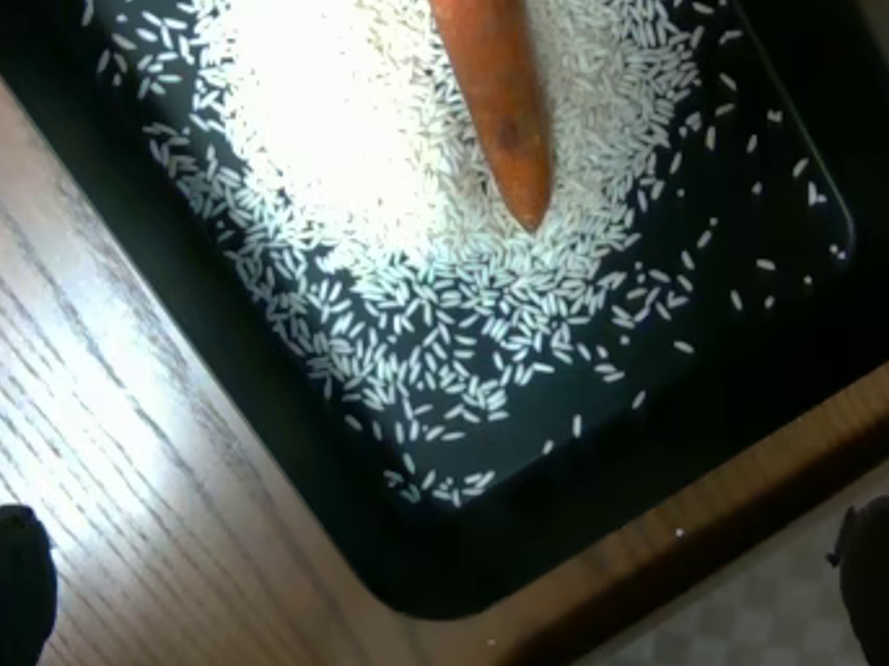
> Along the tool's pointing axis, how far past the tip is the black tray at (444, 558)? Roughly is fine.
The black tray at (444, 558) lies ahead of the gripper tips, along the gripper axis, by 0.11 meters.
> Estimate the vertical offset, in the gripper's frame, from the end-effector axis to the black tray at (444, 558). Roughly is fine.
The gripper's vertical error to the black tray at (444, 558), expressed in its own frame, is 0.12 meters down.
